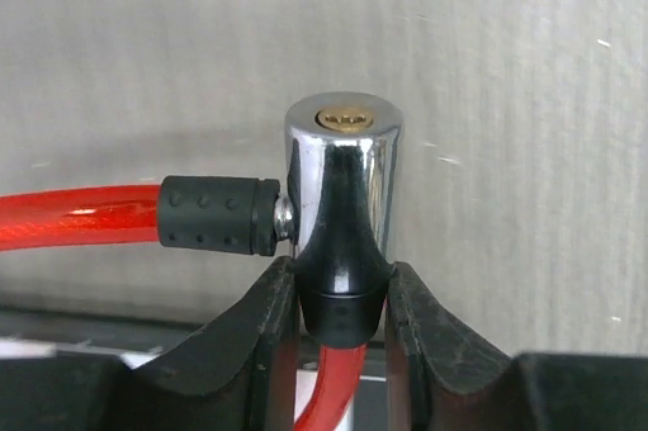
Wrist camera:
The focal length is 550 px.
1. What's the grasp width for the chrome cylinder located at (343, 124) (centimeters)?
1.9
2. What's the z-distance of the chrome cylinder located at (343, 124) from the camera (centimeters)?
10.2
